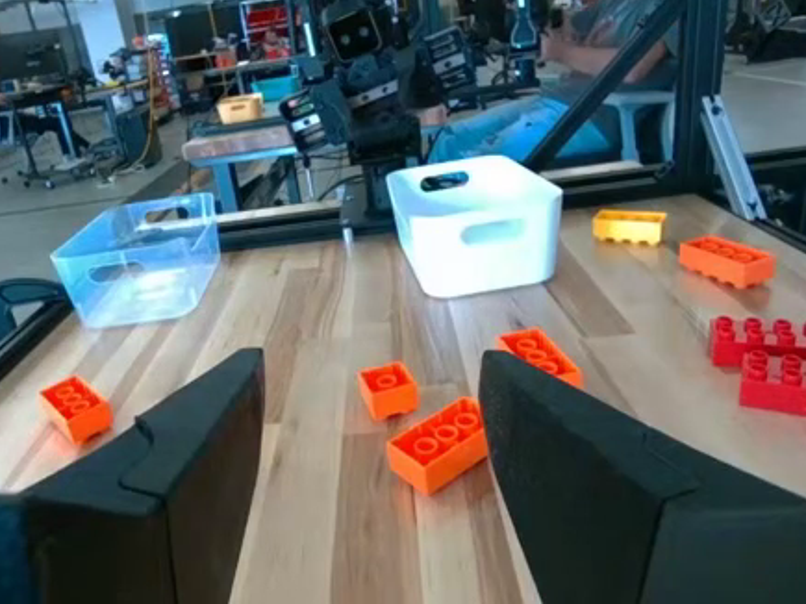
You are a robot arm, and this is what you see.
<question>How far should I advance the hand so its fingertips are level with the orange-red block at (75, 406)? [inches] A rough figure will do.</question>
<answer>11 in</answer>
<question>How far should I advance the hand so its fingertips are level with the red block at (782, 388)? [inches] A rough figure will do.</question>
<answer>8 in</answer>
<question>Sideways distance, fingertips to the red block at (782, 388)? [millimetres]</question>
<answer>right: 257 mm</answer>
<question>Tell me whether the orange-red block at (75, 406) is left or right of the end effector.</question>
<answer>left</answer>
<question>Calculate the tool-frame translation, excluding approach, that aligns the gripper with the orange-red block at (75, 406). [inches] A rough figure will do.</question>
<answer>left: 8 in and down: 7 in</answer>
